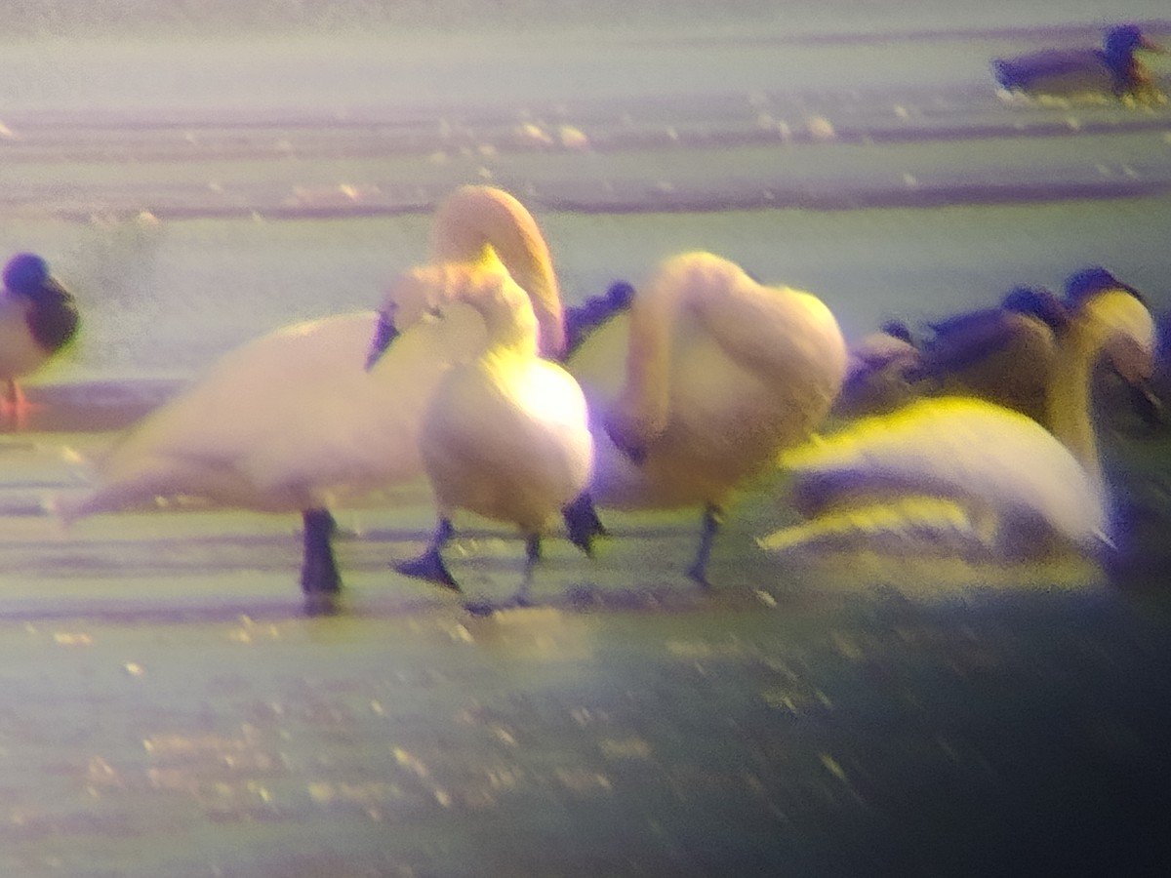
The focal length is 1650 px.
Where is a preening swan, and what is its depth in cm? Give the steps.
Position in the image: (326, 397)
Endpoints: (65, 516), (546, 250)
Apparent size = sqrt((546 - 65)^2 + (516 - 250)^2) = 550 px
Physical size: about 100.0 cm
Depth = focal length * physical size / apparent size = 1650 * 100.0 / 550 = 300.0 cm
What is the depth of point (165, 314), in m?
3.019
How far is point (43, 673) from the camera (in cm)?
301.2
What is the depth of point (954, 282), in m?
3.095
